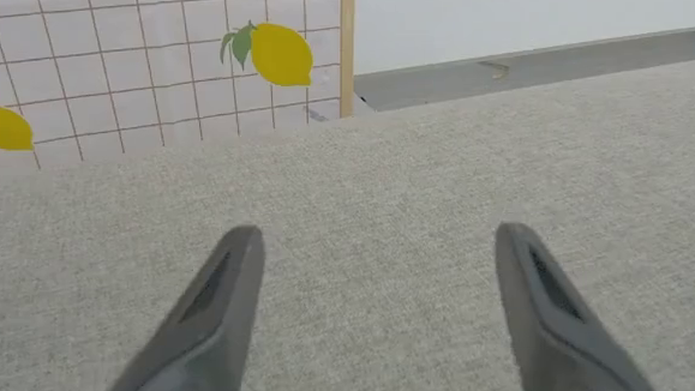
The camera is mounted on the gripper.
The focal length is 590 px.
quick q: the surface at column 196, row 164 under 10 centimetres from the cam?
No.
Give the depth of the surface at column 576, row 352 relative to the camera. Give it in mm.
89 millimetres.
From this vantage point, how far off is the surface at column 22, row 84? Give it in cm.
67.0 centimetres.
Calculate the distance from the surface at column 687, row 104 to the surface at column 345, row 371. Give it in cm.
24.7 centimetres.
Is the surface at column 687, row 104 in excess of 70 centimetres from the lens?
No.
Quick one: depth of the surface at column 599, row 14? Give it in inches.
46.2 inches.
